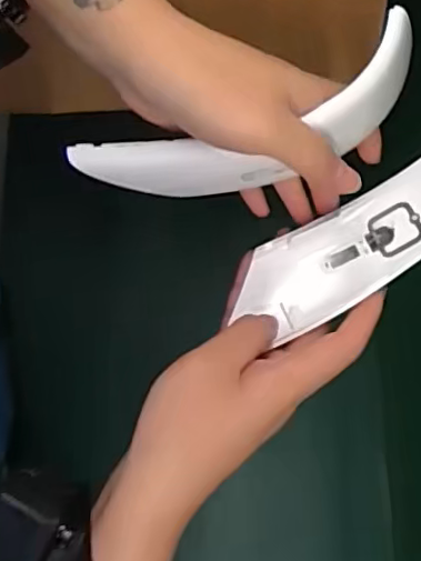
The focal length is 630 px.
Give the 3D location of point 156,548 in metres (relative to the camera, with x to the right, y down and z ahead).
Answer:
(-0.023, 0.115, 0.323)

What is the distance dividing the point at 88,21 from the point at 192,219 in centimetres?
47.0

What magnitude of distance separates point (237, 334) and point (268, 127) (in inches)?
4.29

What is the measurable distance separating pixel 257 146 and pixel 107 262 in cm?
47.2

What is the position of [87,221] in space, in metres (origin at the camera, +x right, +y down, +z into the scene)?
(-0.138, -0.070, 0.733)

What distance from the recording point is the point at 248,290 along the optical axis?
0.359m

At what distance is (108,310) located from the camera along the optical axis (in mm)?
699

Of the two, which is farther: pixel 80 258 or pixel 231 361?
pixel 80 258

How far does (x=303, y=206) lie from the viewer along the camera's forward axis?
35.4cm

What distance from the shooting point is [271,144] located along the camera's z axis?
0.267 metres

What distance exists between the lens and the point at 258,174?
30.3 cm

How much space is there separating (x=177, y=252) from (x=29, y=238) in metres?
0.163

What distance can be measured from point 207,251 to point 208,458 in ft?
1.347

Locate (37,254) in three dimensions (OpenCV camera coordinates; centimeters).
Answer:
(-18.7, -3.3, 72.1)

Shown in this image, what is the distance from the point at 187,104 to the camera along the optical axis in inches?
10.24

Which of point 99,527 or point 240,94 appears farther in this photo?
point 99,527

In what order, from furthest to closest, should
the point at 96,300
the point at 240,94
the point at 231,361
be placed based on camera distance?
the point at 96,300, the point at 231,361, the point at 240,94

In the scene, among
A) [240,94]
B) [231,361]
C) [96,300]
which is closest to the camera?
[240,94]

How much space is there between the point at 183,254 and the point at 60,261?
0.134 meters

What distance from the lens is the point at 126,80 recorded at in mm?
267

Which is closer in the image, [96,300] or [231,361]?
[231,361]

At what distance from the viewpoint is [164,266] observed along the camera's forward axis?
71.2 cm

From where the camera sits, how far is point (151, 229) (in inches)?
28.55
